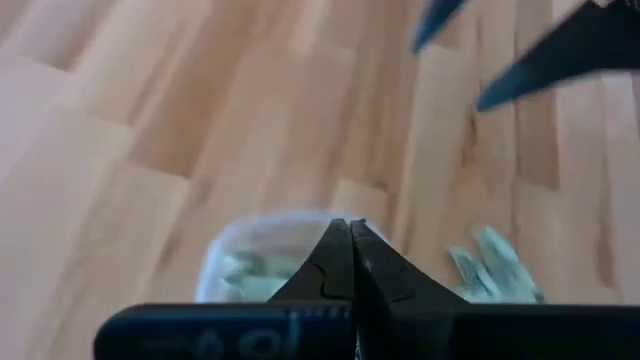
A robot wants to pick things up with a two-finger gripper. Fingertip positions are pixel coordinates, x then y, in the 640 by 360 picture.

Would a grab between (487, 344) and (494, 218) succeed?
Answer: No

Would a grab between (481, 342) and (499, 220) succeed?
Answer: No

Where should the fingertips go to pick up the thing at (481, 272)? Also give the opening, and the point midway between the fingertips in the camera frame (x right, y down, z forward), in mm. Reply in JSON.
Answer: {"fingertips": [[447, 294], [524, 252]], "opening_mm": 70, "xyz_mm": [111, 59, 215]}

